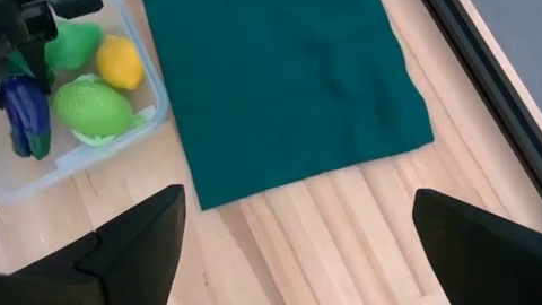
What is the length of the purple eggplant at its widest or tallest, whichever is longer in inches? 2.8
